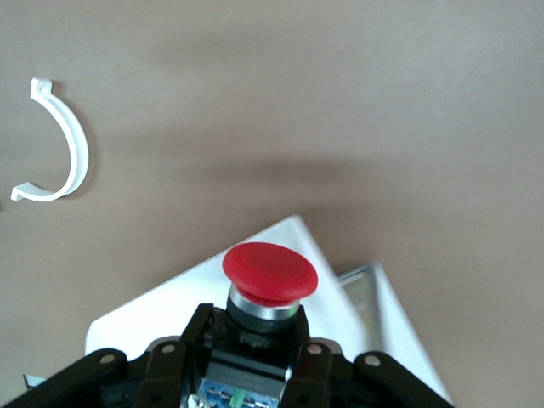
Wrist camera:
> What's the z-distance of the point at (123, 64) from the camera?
Close to 420 mm.
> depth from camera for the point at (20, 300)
588 mm from the camera.
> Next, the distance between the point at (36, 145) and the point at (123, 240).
approx 191 mm
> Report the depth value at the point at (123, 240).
498 mm, roughly.
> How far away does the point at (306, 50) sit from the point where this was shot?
Looks like 367 mm.
